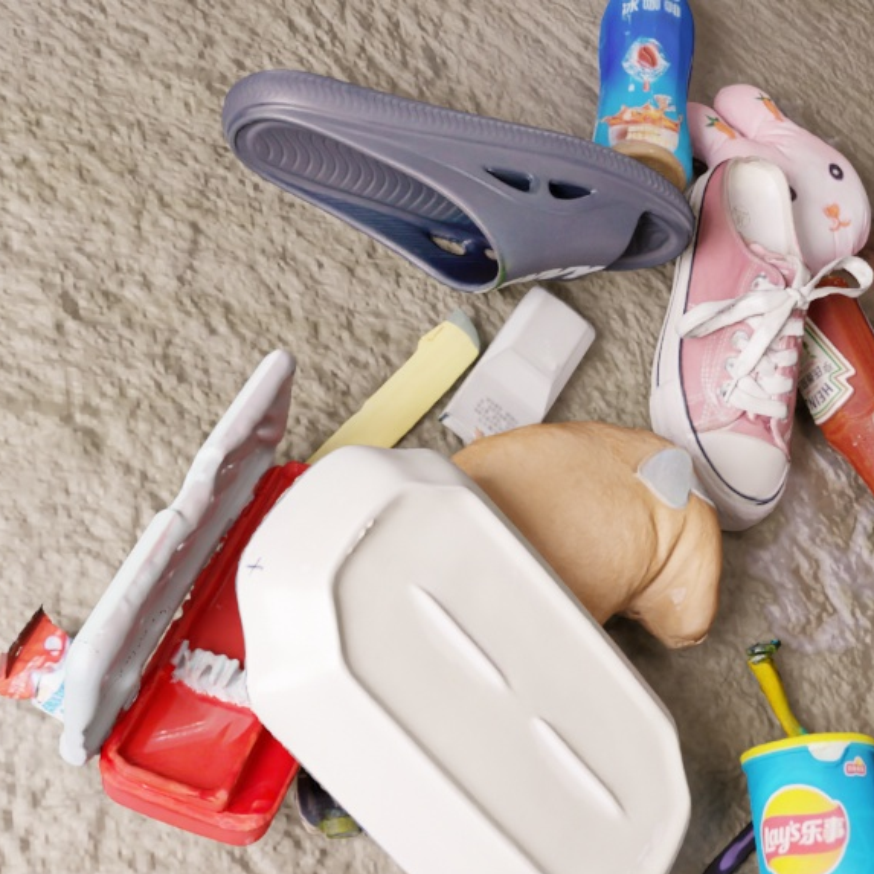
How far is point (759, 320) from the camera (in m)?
0.79
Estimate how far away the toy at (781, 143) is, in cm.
95.1
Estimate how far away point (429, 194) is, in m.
0.73
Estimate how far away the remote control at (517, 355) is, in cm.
79.3
